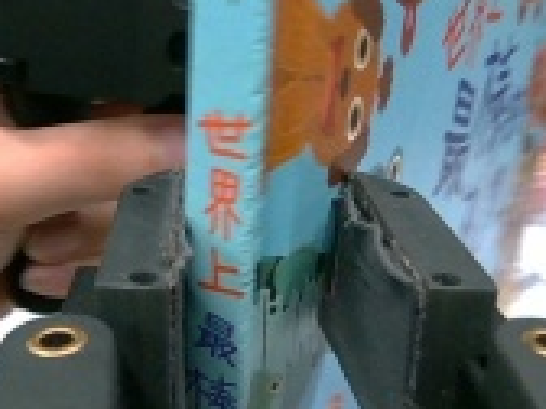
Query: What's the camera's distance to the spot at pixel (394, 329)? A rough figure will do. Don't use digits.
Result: Eighty-four millimetres
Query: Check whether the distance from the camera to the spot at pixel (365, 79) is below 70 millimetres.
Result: No
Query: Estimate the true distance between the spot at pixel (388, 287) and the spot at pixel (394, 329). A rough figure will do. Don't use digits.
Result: Five millimetres
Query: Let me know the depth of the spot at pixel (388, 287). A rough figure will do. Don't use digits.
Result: Eighty-five millimetres
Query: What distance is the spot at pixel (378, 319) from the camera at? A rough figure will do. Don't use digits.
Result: Eighty-nine millimetres
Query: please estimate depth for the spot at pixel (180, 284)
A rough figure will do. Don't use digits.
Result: Eighty millimetres
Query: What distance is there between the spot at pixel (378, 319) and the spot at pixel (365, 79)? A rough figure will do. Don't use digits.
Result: Forty-one millimetres
